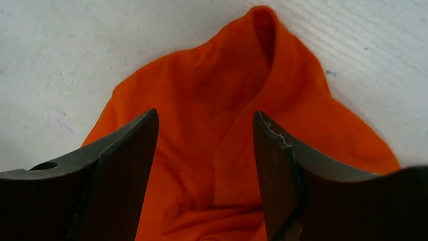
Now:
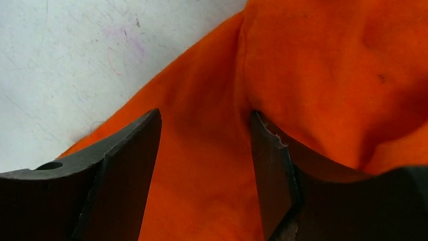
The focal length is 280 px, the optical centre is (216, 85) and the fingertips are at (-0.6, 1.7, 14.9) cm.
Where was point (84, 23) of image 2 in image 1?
[33, 121]
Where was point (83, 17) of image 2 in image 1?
[32, 117]
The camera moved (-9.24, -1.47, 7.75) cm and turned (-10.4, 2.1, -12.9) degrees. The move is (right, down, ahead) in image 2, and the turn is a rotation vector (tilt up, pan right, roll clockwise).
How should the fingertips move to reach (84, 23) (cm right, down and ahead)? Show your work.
Same point in image 1: (33, 121)
Lens distortion: small
Corrected for the turn = (33, 121) rotated by (10.4, -2.1, 12.9) degrees = (19, 26)
Disparity in x = 19 - 84 = -65 px
Pixels from centre = 19 - 216 = -197 px
Depth = (focal length × move right - pixels from centre × move ahead) / disparity = (280 × (-9.24) - (-197) × 7.75) / (-65) = (-2587.2 - (-1526.75)) / (-65) = -1060.45 / (-65) = 16.3 cm
Right of the camera = (x - centre x) × depth / focal length = (84 - 216) × 16.3 / 280 = -7.7 cm
Down from the camera = (y - centre y) × depth / focal length = (23 - 85) × 16.3 / 280 = -3.6 cm
From the fingertips = (right, down, depth) - fingertips = (-7.7, -3.6, 16.3) - (-0.6, 1.7, 14.9) = (-7.1, -5.3, 1.4) cm
If I closed now, would that point be between the fingertips? no
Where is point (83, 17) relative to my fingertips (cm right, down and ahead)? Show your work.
Same point in image 1: (32, 117)
Lens distortion: small
Corrected for the turn = (32, 117) rotated by (10.4, -2.1, 12.9) degrees = (18, 22)
Disparity in x = 18 - 83 = -65 px
Pixels from centre = 18 - 216 = -198 px
Depth = (focal length × move right - pixels from centre × move ahead) / disparity = (280 × (-9.24) - (-198) × 7.75) / (-65) = (-2587.2 - (-1534.5)) / (-65) = -1052.7 / (-65) = 16.2 cm
Right of the camera = (x - centre x) × depth / focal length = (83 - 216) × 16.2 / 280 = -7.7 cm
Down from the camera = (y - centre y) × depth / focal length = (17 - 85) × 16.2 / 280 = -3.9 cm
From the fingertips = (right, down, depth) - fingertips = (-7.7, -3.9, 16.2) - (-0.6, 1.7, 14.9) = (-7.1, -5.6, 1.3) cm
If I closed now, would that point be between the fingertips? no
